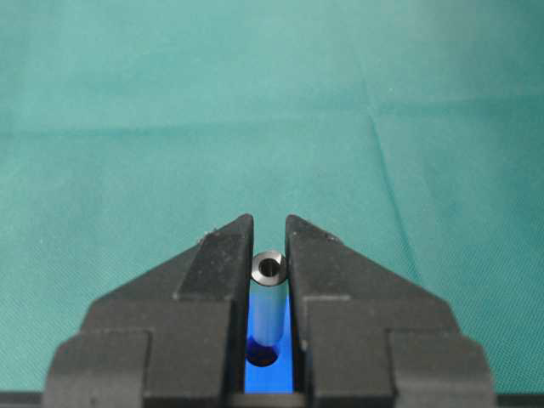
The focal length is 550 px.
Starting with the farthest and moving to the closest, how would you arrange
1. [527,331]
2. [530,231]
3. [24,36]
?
[24,36] > [530,231] > [527,331]

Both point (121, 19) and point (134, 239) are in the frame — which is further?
point (121, 19)

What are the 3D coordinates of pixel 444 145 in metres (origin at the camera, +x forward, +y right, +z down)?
(0.322, 0.103, -0.039)

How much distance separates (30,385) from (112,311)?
17.9cm

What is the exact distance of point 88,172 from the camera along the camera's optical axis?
1.005 feet

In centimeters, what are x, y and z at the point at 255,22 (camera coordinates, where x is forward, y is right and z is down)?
(38.4, -0.9, -13.2)

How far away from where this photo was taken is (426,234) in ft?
0.941

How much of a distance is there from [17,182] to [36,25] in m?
0.137

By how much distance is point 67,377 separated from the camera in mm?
78

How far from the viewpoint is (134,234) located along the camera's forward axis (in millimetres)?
284

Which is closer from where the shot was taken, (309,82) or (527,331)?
(527,331)

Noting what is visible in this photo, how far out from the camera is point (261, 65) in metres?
0.359

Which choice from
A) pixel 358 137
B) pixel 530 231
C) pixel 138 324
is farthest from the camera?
pixel 358 137

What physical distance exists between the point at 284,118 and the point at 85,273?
0.145 m

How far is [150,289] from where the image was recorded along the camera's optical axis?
9.9 cm

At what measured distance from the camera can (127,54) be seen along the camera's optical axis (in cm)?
36.3

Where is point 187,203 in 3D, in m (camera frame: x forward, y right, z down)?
(0.296, -0.043, -0.005)

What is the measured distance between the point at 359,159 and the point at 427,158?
40 mm

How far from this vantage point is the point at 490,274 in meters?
0.273

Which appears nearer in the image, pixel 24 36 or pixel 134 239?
pixel 134 239

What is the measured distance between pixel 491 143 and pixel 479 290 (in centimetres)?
10.0

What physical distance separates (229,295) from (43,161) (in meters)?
0.244

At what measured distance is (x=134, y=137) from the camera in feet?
1.056
